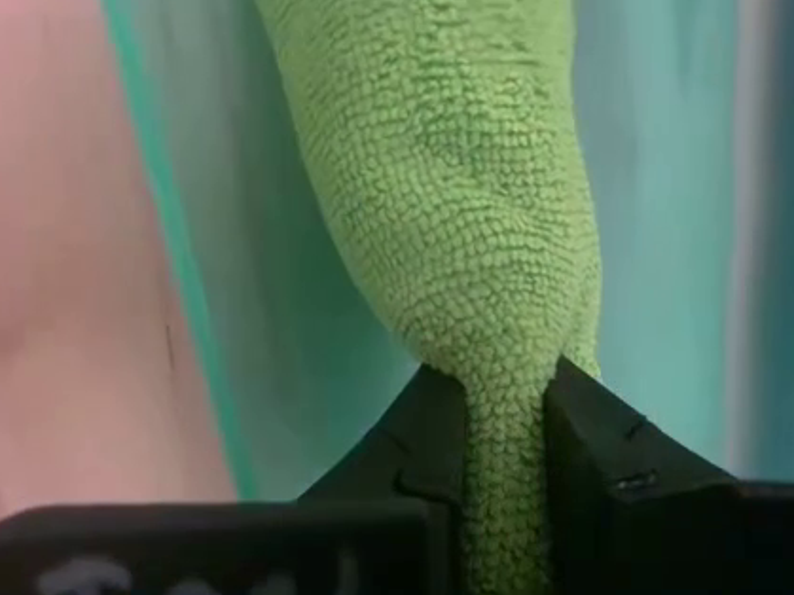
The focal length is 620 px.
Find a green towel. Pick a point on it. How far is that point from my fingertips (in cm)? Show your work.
Where the fingertips would meet: pixel (480, 371), depth ≈ 10.9 cm
Green towel: pixel (415, 8), depth ≈ 9.4 cm
Ahead = object depth - fingertip depth = 9.4 - 10.9 = -1.5 cm
Right of the fingertips ≈ -1.1 cm
Down from the fingertips ≈ -5.8 cm
Straight-line distance = √(ahead² + right² + down²) = √((-1.5)² + (-1.1)² + (-5.8)²) = 6.1 cm
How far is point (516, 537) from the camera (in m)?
0.08
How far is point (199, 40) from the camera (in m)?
0.12
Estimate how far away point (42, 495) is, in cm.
11.8
